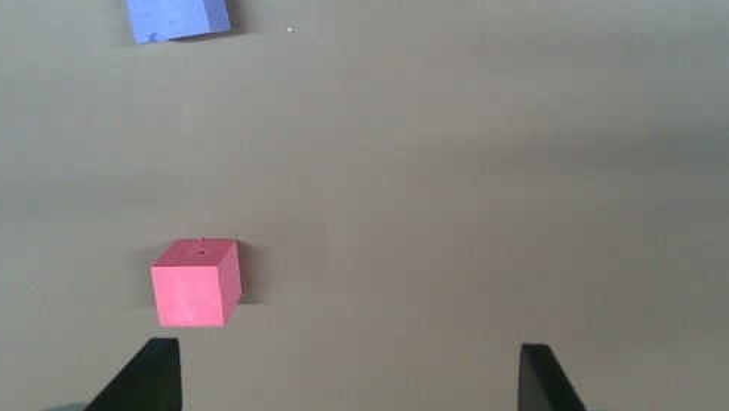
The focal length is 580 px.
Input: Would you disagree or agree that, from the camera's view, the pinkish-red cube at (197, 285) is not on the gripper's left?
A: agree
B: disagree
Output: B
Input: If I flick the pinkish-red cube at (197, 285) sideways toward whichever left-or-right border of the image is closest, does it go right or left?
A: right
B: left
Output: B
